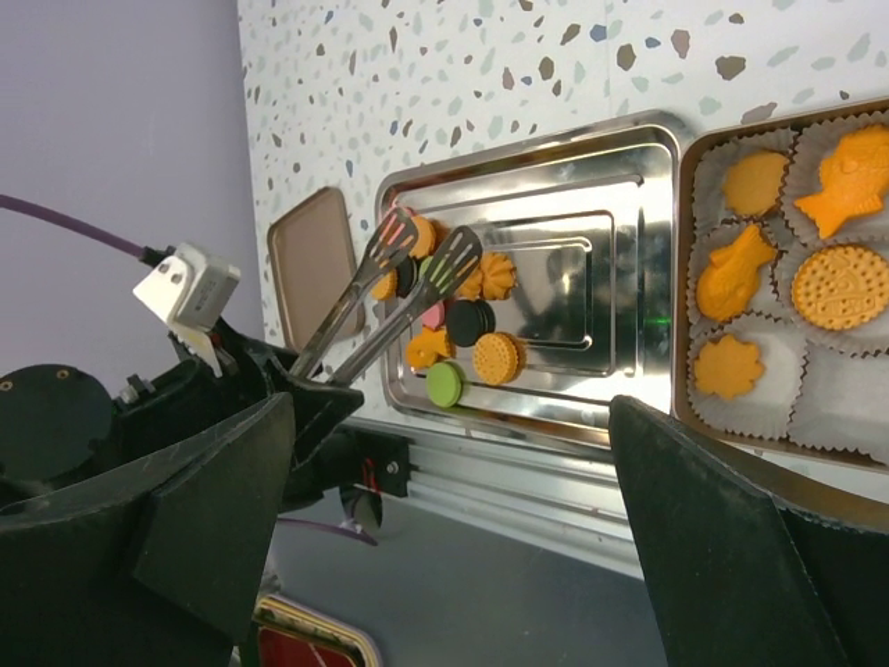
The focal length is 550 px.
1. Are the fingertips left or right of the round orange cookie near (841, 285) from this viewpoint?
Left
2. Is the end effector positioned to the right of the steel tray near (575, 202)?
No
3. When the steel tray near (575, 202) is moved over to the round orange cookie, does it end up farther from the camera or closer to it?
Closer
